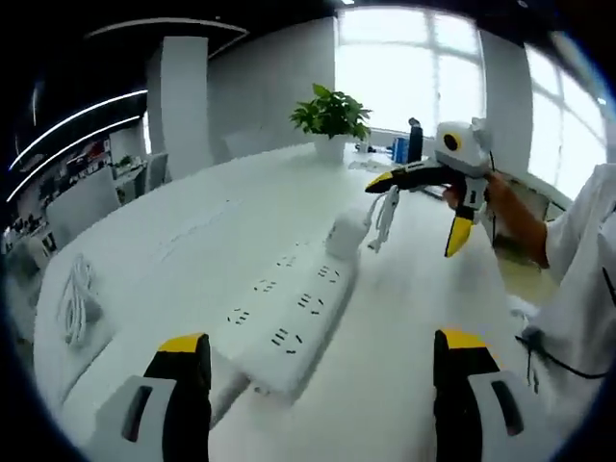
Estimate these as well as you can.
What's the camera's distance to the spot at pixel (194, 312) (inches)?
Around 7.6 inches.
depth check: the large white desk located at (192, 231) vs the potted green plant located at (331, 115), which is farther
The potted green plant is farther.
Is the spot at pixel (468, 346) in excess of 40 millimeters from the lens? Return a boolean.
True
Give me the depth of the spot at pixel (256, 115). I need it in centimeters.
That's 243.9 centimeters.
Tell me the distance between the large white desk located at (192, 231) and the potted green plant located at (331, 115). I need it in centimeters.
68.5 centimeters
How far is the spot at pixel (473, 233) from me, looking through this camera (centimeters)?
Maybe 34.3 centimeters.
